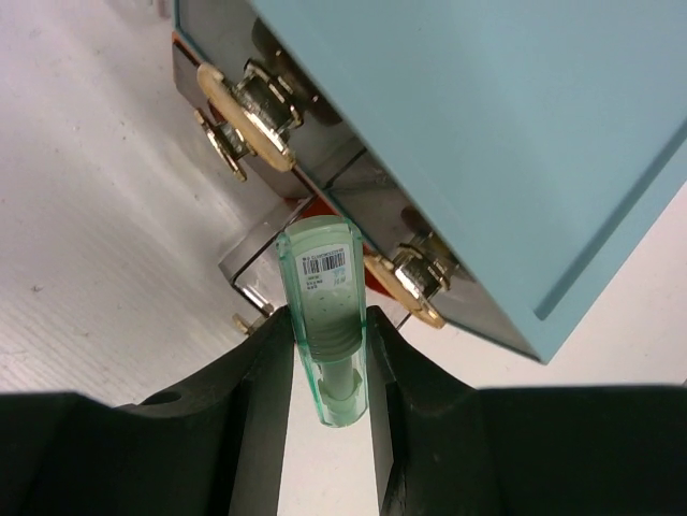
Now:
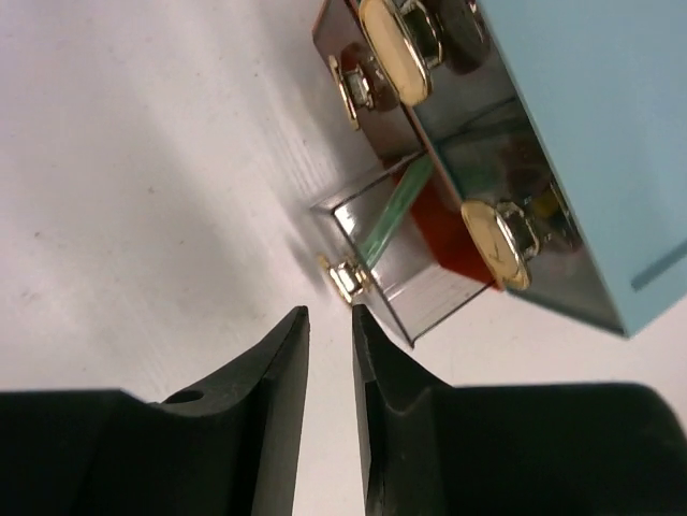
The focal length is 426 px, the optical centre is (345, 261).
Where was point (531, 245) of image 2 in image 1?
[439, 285]
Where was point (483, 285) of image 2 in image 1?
[407, 312]
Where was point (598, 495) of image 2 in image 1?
on the gripper
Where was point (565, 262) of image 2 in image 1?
[472, 299]
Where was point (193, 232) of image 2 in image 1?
[97, 320]
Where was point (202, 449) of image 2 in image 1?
on the gripper
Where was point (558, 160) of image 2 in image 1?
[437, 218]
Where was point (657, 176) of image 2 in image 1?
[540, 202]
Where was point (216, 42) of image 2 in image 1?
[68, 112]
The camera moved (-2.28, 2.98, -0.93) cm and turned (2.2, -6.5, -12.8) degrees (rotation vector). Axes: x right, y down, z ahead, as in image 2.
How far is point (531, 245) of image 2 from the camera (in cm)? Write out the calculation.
Match in image 1: (439, 285)
Lens distortion: small
Without the rotation = (439, 285) rotated by (-2.2, 6.5, 12.8) degrees = (481, 329)
Disparity in y = 329 - 245 = 84 px
Pixels from centre = 329 - 261 = 68 px
Depth = (focal length × move down - pixels from centre × move ahead) / disparity = (426 × 2.98 - 68 × (-0.93)) / 84 = (1269.48 - (-63.24)) / 84 = 1332.72 / 84 = 15.9 cm
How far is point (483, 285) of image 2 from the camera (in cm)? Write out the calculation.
Match in image 1: (407, 312)
Lens distortion: small
Without the rotation = (407, 312) rotated by (-2.2, 6.5, 12.8) degrees = (442, 348)
Disparity in y = 348 - 285 = 63 px
Pixels from centre = 348 - 261 = 87 px
Depth = (focal length × move down - pixels from centre × move ahead) / disparity = (426 × 2.98 - 87 × (-0.93)) / 63 = (1269.48 - (-80.91)) / 63 = 1350.39 / 63 = 21.4 cm
